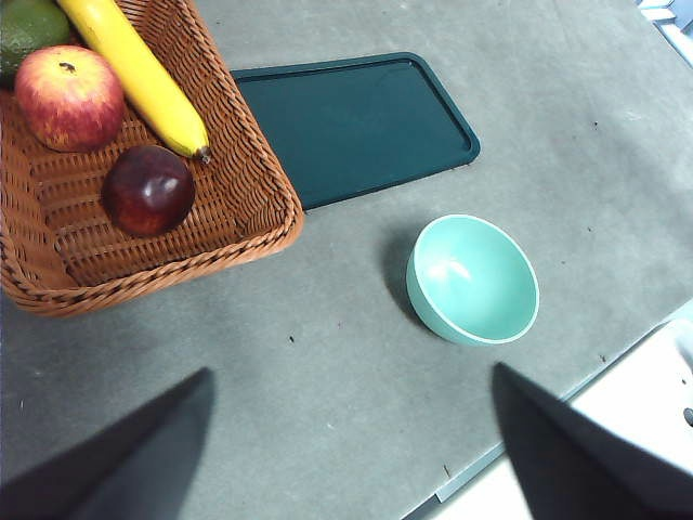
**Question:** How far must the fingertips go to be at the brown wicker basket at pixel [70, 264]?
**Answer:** 30.1 cm.

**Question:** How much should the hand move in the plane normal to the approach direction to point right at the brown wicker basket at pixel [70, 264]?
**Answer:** 20.0 cm left / 5.3 cm down.

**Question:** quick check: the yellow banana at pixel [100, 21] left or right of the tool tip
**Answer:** Left.

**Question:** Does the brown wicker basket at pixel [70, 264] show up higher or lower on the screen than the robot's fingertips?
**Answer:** Higher.

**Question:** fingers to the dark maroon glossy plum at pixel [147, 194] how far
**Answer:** 26.0 cm.

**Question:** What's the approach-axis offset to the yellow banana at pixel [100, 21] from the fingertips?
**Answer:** 31.9 cm.

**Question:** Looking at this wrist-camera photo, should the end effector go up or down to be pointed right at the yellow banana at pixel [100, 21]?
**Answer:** Up.

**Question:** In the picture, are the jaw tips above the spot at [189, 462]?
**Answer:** Yes.

